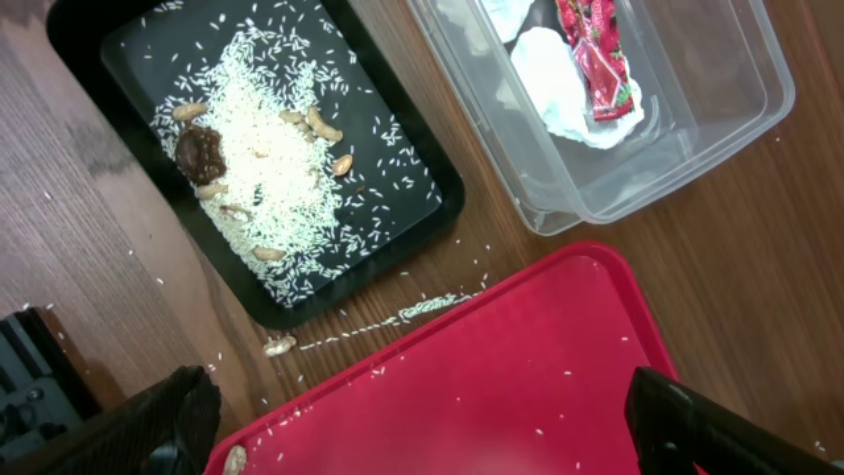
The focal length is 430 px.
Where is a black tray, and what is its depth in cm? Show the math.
Pixel: (92, 25)
Endpoints: (156, 185), (366, 32)
Size in pixels = √((366 − 156)² + (185 − 32)²) = 260 px
Real size ≈ 19.2 cm
Distance from the camera = focal length × real size / size in pixels = 430 × 19.2 / 260 = 31.8 cm
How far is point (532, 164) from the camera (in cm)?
36.5
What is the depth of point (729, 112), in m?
0.339
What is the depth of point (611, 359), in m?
0.399
